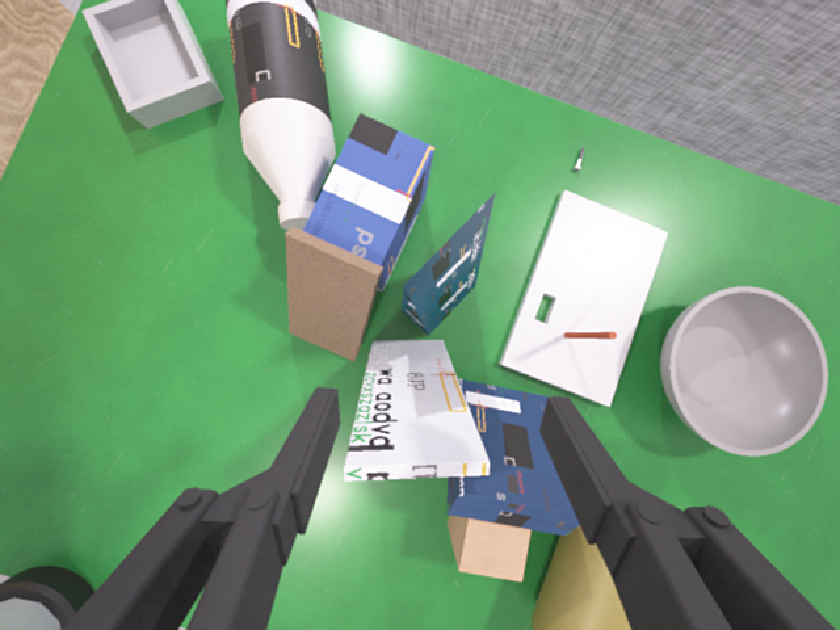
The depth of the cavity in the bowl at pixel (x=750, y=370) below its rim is 0.034 metres.
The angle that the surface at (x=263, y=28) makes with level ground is 0 degrees.
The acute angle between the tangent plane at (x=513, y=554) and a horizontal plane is 0 degrees.
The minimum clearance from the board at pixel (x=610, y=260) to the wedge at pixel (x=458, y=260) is 0.044 metres.
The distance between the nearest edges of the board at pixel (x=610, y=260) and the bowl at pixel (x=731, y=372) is 0.023 metres.
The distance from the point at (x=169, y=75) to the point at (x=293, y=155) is 0.163 metres.
